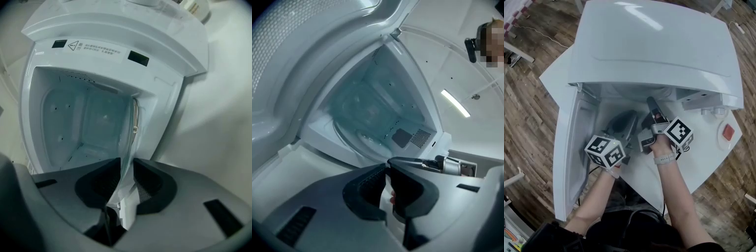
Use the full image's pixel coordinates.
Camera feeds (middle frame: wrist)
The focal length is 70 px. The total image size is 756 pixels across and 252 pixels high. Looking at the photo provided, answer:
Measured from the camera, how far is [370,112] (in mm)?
368

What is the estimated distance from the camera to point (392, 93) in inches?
10.91

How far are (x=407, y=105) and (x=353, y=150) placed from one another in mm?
248

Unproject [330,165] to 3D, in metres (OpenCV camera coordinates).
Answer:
(-0.091, 0.071, 0.119)

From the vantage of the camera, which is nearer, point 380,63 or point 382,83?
point 380,63

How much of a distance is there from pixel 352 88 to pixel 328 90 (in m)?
0.239

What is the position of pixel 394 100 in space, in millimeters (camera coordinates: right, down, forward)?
(70, -117, 317)

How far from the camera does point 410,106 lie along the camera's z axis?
255 mm

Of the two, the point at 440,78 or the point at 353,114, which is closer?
the point at 353,114

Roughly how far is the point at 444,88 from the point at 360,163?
11.841 ft

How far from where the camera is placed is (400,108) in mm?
335

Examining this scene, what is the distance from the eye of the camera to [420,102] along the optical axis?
0.157 m

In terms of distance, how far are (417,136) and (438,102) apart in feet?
12.905

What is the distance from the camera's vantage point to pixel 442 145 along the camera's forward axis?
20.1cm

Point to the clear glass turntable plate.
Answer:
(364, 113)

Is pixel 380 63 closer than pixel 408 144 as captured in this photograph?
Yes

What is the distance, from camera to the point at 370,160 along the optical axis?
144 mm

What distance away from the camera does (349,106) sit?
0.327 meters
